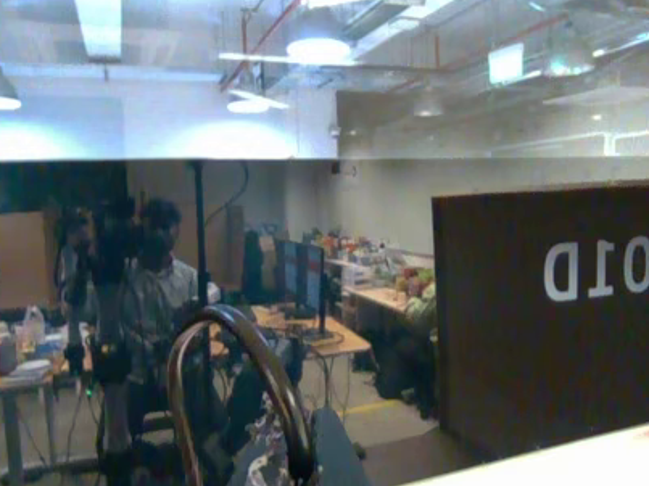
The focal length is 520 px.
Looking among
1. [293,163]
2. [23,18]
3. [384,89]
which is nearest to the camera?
[23,18]

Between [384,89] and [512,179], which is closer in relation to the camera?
[384,89]

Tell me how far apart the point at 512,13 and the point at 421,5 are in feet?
0.482

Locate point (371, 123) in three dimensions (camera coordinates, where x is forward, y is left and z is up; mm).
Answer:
(639, -56, 145)

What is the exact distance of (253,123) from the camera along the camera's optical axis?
0.565 meters

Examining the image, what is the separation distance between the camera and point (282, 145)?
581mm

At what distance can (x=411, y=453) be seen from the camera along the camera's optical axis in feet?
2.320

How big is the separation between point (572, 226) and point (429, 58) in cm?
34.6

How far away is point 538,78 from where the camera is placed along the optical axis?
0.730 m

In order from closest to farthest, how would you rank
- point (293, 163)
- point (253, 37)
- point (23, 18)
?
point (23, 18)
point (253, 37)
point (293, 163)

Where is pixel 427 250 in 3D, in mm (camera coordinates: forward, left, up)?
(687, -134, -10)

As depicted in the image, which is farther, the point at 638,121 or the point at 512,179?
the point at 638,121

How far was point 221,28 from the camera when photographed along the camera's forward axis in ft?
1.788

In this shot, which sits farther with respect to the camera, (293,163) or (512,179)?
(512,179)

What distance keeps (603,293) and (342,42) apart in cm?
57.0

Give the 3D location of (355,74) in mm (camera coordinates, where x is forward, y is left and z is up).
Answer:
(624, -36, 199)

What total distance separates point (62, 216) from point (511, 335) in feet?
2.008

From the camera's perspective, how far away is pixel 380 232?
657mm

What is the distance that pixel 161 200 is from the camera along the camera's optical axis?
537 millimetres

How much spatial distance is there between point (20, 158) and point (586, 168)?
738mm

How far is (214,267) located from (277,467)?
0.508 meters

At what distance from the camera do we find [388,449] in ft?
2.277

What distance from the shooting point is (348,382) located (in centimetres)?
65.7
